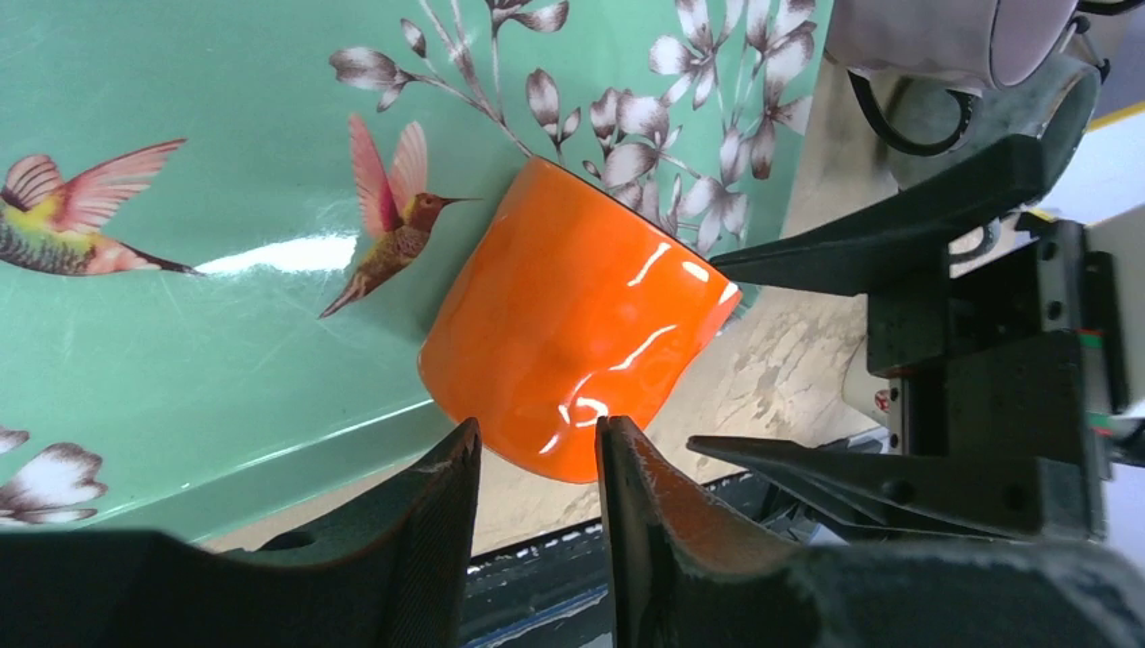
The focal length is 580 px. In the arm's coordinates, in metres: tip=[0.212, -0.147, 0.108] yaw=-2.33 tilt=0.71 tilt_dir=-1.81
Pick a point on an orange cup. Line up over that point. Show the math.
Orange cup: pixel (586, 307)
Spot straight below the gripper: (473, 357)
Offset right in the image ≈ 0.026 m
Offset up in the image ≈ 0.018 m
Image right, in the arm's axes = (cos(yaw), sin(yaw)) = (cos(-2.33), sin(-2.33)) = (-0.688, -0.725)
Image up, in the arm's axes = (-sin(yaw), cos(yaw)) = (0.725, -0.688)
Move = offset right × image right + offset up × image up = 0.026 × (-0.688, -0.725) + 0.018 × (0.725, -0.688) = (-0.005, -0.031) m
Target = tip + move = (0.212, -0.147) + (-0.005, -0.031) = (0.207, -0.178) m
Distance to move = √((-0.005)² + (-0.031)²) = 0.031 m
Lined up before the move (within 0.02 m)? 0.031 ≥ 0.02, so no
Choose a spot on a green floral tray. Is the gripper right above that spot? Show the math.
Green floral tray: pixel (212, 392)
Spot straight below the gripper: (473, 357)
Offset right in the image ≈ -0.069 m
Offset up in the image ≈ -0.016 m
Image right, in the arm's axes = (cos(yaw), sin(yaw)) = (cos(-2.33), sin(-2.33)) = (-0.688, -0.725)
Image up, in the arm's axes = (-sin(yaw), cos(yaw)) = (0.725, -0.688)
Move = offset right × image right + offset up × image up = -0.069 × (-0.688, -0.725) + (-0.016) × (0.725, -0.688) = (0.036, 0.061) m
Target = tip + move = (0.212, -0.147) + (0.036, 0.061) = (0.248, -0.086) m
Distance to move = √(0.036² + 0.061²) = 0.071 m
Lined up (within 0.02 m)? 0.071 ≥ 0.02, so no
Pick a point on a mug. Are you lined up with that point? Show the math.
Mug: pixel (975, 43)
Spot straight below the gripper: (473, 357)
Offset right in the image ≈ 0.220 m
Offset up in the image ≈ 0.083 m
Image right, in the arm's axes = (cos(yaw), sin(yaw)) = (cos(-2.33), sin(-2.33)) = (-0.688, -0.725)
Image up, in the arm's axes = (-sin(yaw), cos(yaw)) = (0.725, -0.688)
Move = offset right × image right + offset up × image up = 0.220 × (-0.688, -0.725) + 0.083 × (0.725, -0.688) = (-0.091, -0.217) m
Target = tip + move = (0.212, -0.147) + (-0.091, -0.217) = (0.121, -0.364) m
Distance to move = √((-0.091)² + (-0.217)²) = 0.235 m
Lined up (within 0.02 m)? 0.235 ≥ 0.02, so no
